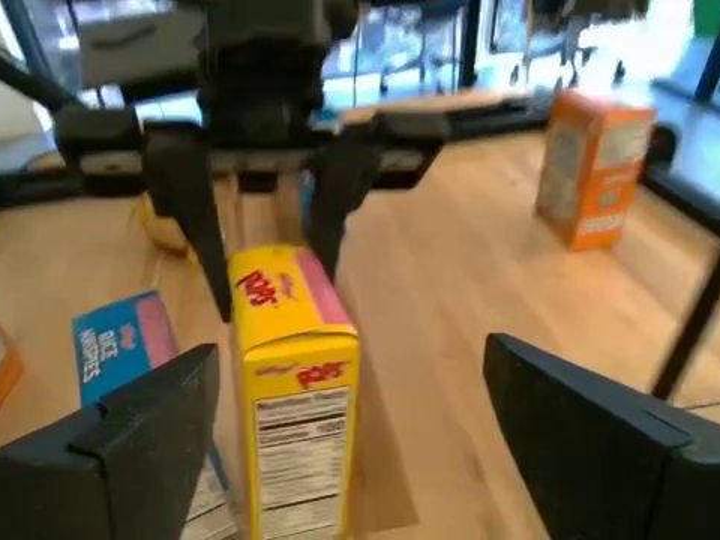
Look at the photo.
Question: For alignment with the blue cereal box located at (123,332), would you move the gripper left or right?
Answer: left

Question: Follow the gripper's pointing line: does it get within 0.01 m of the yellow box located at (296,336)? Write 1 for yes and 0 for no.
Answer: 0

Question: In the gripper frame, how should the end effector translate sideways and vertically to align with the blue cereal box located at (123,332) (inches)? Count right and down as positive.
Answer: (-3.7, 1.8)

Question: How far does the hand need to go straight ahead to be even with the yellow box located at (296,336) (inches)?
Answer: 2.4

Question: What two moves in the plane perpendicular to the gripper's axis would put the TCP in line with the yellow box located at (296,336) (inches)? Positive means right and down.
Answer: (-0.6, 1.1)

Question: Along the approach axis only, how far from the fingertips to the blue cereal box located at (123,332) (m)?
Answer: 0.099

